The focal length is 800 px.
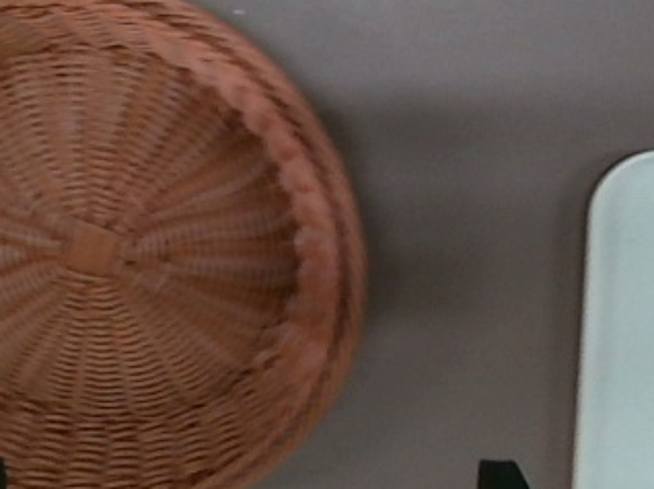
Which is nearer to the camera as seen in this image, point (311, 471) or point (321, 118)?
point (321, 118)

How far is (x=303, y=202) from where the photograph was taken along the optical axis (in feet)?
1.33

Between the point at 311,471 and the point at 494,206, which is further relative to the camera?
the point at 311,471

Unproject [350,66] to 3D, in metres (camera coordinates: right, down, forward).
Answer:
(0.012, -0.093, 0.415)

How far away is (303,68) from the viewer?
416 mm

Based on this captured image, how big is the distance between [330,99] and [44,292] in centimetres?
19.4

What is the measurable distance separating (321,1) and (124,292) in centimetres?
19.2

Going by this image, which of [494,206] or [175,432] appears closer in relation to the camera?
[494,206]

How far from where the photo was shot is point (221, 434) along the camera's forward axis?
447 mm

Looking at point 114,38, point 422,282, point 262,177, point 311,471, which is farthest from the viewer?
point 311,471

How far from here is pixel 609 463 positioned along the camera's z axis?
47.6 cm

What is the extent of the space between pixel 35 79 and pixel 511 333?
295mm

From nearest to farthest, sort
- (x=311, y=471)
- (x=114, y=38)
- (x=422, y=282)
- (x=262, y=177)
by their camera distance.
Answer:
(x=114, y=38) → (x=262, y=177) → (x=422, y=282) → (x=311, y=471)

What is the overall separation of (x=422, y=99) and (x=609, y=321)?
0.16 meters

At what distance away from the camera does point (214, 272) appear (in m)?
0.44

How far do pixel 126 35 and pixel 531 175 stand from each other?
222 millimetres

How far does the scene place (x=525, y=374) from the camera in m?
0.46

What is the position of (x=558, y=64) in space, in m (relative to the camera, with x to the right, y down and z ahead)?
(0.119, -0.093, 0.410)

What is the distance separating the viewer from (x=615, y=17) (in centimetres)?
40.1

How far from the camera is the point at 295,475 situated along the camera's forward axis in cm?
49.2

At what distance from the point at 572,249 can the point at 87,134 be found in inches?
10.61

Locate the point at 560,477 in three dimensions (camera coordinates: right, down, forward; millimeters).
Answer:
(139, 139, 483)

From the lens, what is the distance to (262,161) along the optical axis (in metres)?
0.42
